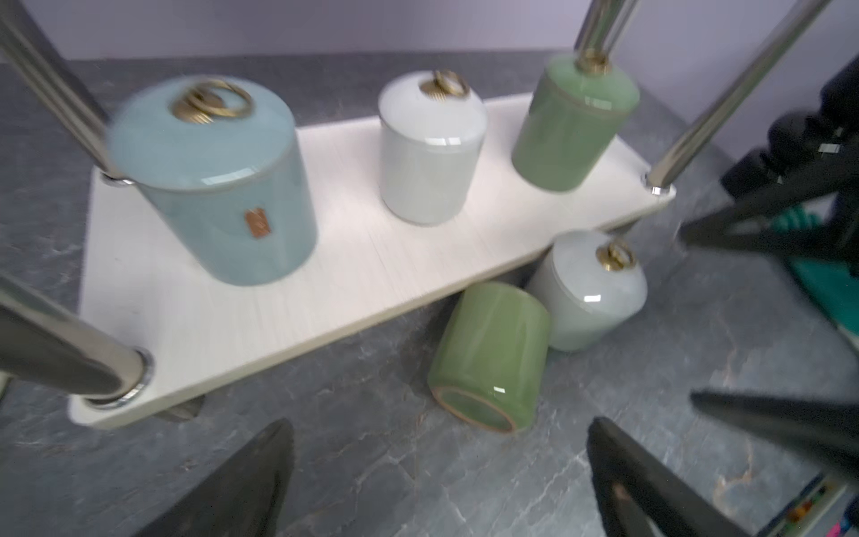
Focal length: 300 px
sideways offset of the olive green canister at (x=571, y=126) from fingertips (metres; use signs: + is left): -0.111
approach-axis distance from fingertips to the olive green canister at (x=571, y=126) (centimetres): 20.1
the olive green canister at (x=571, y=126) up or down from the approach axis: up
